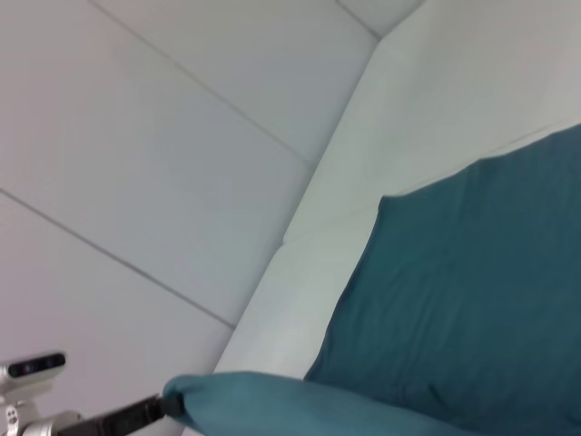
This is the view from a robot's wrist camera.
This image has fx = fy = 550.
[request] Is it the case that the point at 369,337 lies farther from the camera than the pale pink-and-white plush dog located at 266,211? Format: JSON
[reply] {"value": null}
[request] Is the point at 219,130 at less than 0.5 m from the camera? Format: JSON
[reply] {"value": false}
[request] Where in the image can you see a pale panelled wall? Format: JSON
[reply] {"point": [135, 135]}
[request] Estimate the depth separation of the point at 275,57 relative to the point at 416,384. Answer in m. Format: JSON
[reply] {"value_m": 0.714}
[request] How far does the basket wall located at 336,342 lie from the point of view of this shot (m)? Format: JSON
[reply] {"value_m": null}
